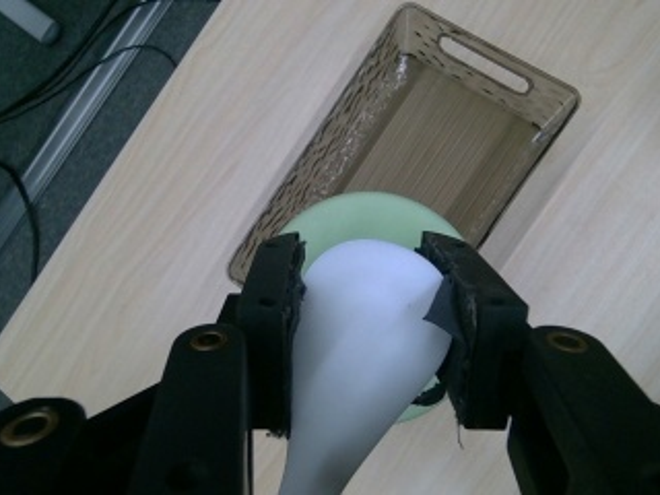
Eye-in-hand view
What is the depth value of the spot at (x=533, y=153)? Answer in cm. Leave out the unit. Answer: 36.4
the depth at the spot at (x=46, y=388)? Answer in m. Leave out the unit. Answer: 0.458
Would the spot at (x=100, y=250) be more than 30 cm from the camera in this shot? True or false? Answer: True.
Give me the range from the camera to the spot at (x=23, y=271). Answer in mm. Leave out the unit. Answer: 1142
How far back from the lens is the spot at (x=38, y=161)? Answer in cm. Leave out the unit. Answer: 114.8
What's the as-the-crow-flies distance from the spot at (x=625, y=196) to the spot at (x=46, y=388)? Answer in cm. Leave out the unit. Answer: 58.7
